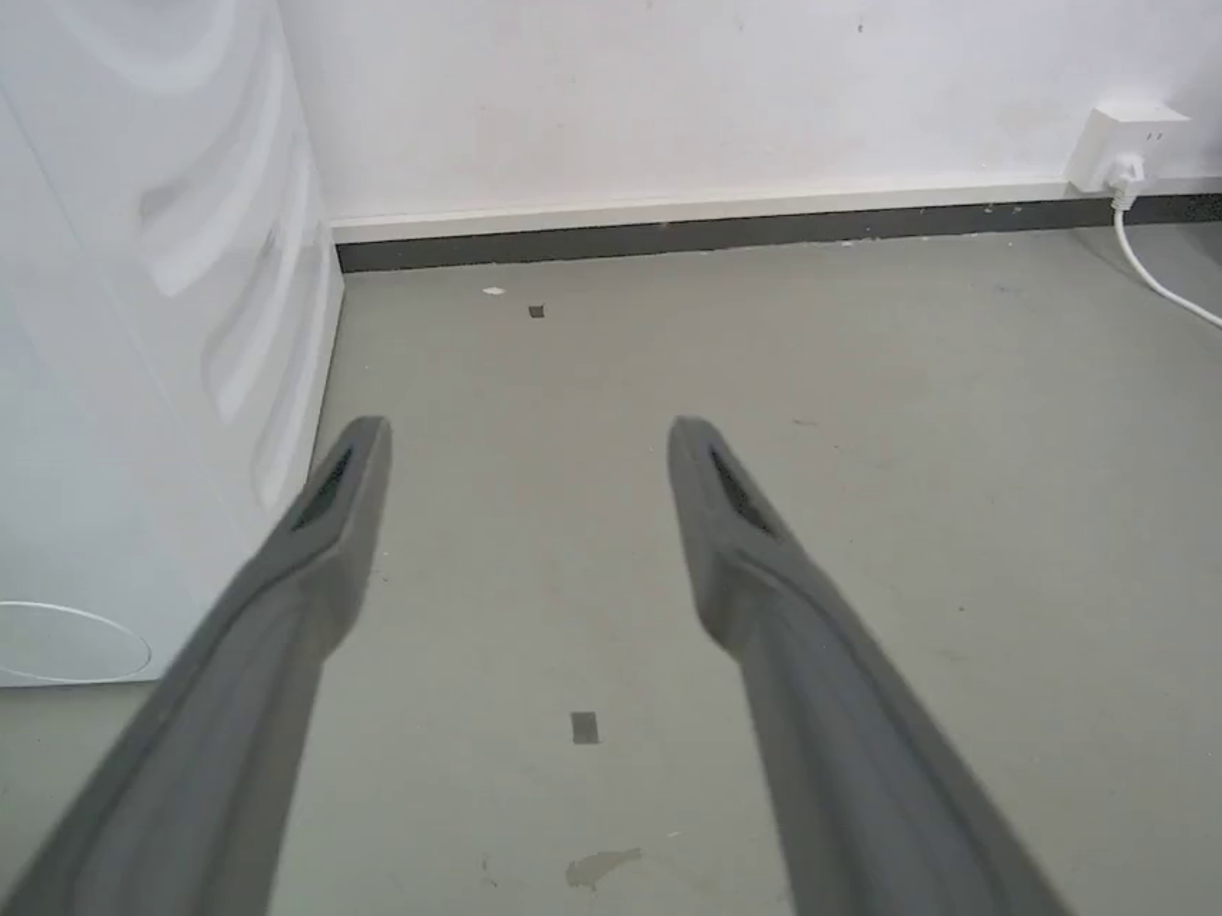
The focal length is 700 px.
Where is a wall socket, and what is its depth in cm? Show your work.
Position in the image: (1127, 124)
Endpoints: (1086, 122), (1154, 167)
Size in the image = √((1154 - 1086)² + (167 - 122)²) = 82 px
Real size ≈ 9.2 cm
Distance from the camera = focal length × real size / size in the image = 700 × 9.2 / 82 = 78.5 cm
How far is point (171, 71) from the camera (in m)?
0.39
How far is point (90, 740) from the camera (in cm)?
46.3
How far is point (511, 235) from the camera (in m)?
0.80
